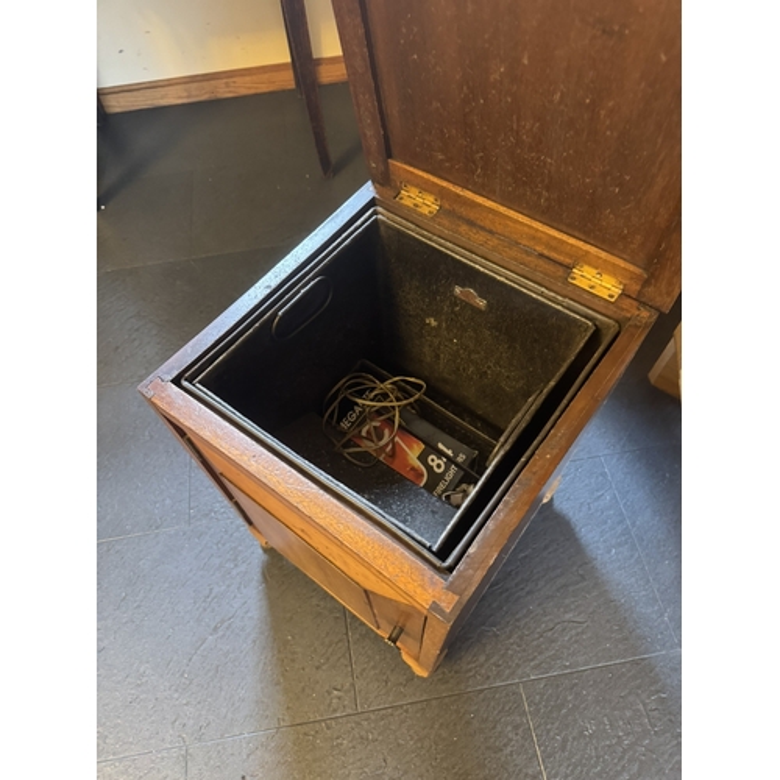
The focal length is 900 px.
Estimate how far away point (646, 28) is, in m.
0.663
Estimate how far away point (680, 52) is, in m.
0.659
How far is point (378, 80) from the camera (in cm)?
82.9
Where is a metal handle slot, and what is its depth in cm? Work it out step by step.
Location: (303, 309)
Edge pixels: (273, 336), (329, 281)
Span in the image = sqrt((329 - 273)^2 + (336 - 281)^2) = 78 px
True span ≈ 8.0 cm
Depth = focal length * true span / span in the image = 900 * 8.0 / 78 = 92.3 cm
